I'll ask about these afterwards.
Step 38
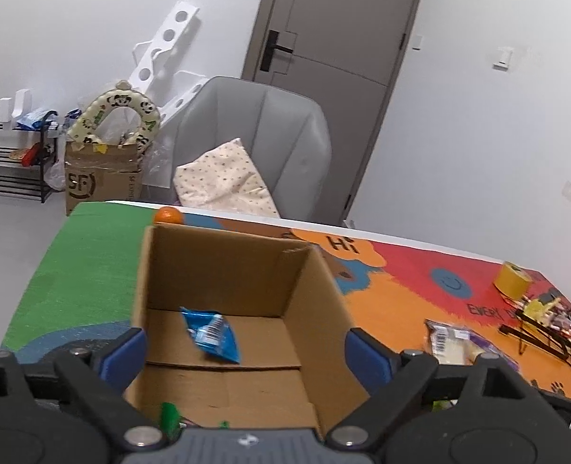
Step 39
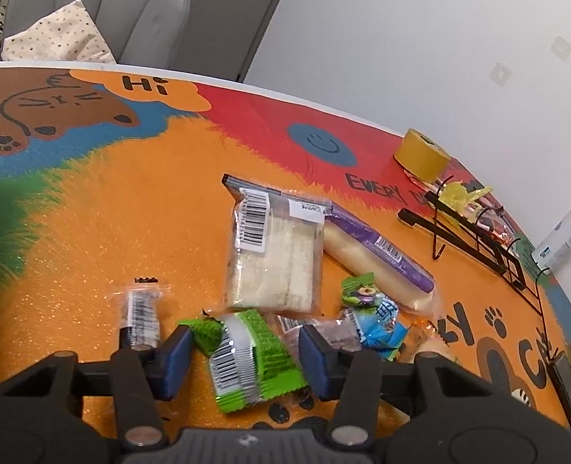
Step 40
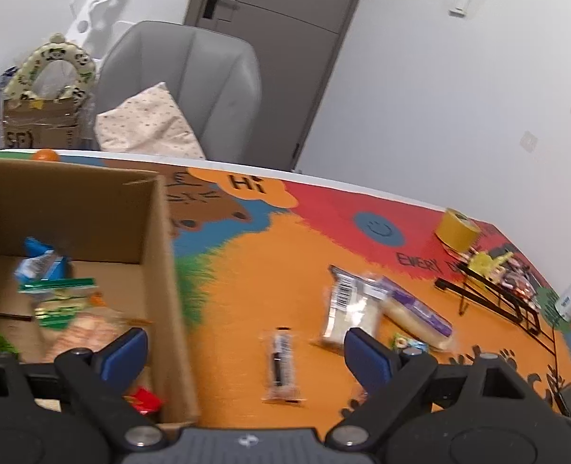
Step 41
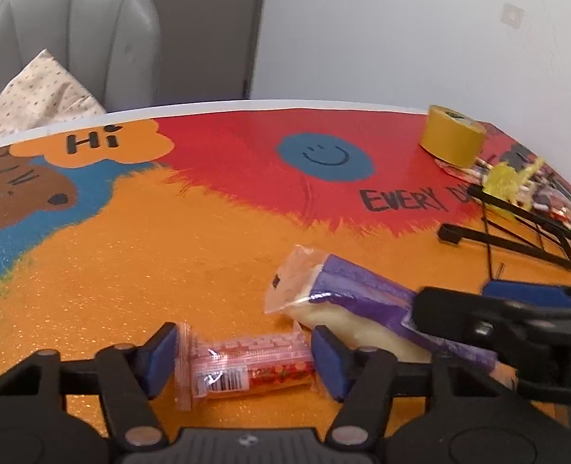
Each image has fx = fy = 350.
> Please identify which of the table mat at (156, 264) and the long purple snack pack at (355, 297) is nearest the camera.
the long purple snack pack
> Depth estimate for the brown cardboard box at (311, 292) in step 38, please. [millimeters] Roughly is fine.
approx. 322 mm
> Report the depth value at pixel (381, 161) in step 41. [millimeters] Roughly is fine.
approx. 348 mm
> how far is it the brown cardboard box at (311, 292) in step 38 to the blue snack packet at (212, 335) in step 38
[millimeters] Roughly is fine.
approx. 99 mm
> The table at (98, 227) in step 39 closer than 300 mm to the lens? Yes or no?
yes
